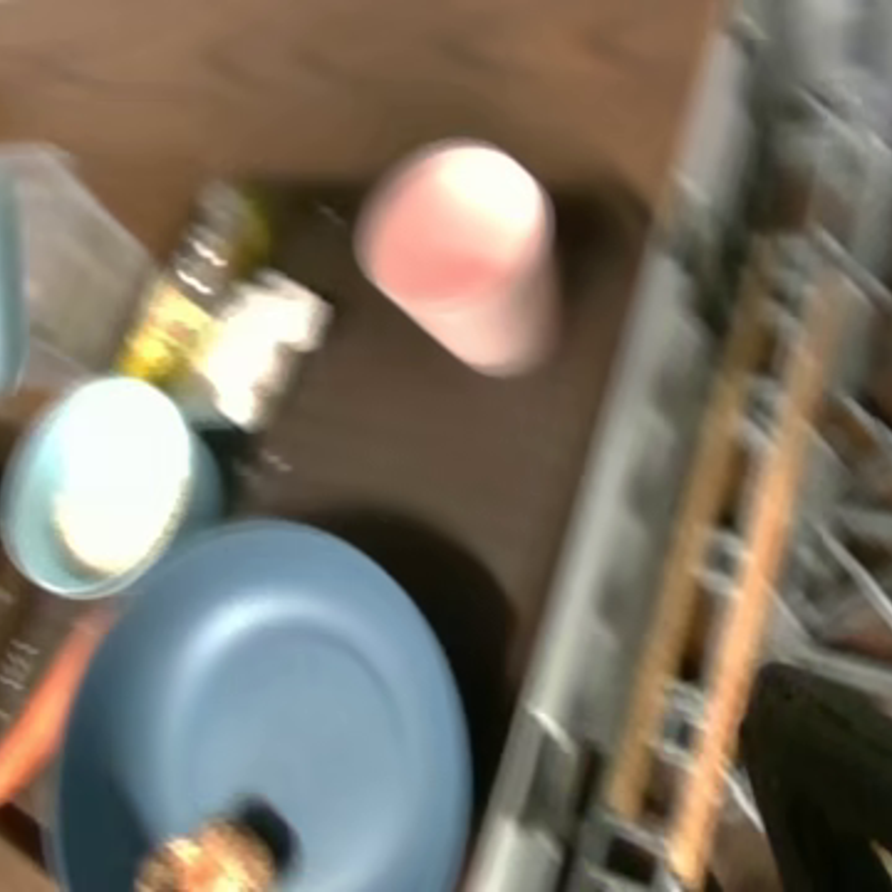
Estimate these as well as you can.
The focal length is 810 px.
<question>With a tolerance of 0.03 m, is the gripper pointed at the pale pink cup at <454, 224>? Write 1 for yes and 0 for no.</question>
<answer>0</answer>
